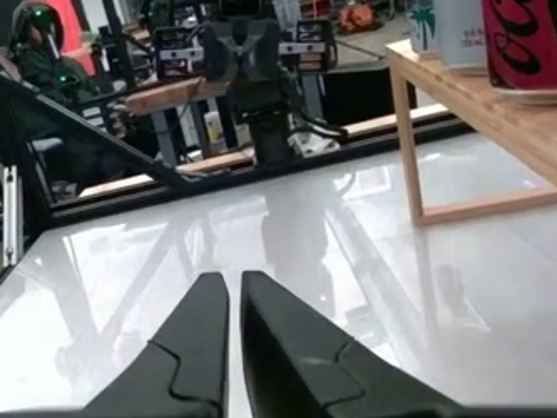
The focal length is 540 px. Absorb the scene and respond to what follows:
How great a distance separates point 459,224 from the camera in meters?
0.536

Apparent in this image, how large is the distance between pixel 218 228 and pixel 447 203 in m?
0.250

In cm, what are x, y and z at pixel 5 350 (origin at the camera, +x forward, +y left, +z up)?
(47.7, 25.5, -13.4)

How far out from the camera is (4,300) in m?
0.583

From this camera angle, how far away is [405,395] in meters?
0.065

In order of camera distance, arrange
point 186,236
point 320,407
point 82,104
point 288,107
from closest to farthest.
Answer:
1. point 320,407
2. point 186,236
3. point 288,107
4. point 82,104

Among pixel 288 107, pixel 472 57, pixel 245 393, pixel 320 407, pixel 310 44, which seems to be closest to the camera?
pixel 320 407

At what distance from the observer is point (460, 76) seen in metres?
0.321

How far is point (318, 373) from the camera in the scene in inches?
2.73

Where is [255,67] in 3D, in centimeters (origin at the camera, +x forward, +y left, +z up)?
(53.2, 2.4, 13.6)

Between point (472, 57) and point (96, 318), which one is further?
point (96, 318)

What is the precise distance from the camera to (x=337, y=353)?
0.245 feet

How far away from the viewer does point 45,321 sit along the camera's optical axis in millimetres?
512

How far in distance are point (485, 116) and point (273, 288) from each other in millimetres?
201

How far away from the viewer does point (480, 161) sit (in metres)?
0.671

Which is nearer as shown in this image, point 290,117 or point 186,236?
point 186,236

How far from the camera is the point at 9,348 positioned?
479 mm

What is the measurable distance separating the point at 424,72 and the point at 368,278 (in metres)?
0.180

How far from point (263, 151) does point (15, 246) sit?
14.41 inches

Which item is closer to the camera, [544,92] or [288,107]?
[544,92]

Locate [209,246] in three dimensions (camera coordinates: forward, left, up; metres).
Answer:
(0.604, 0.077, -0.042)

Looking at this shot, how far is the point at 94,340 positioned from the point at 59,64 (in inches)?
84.58
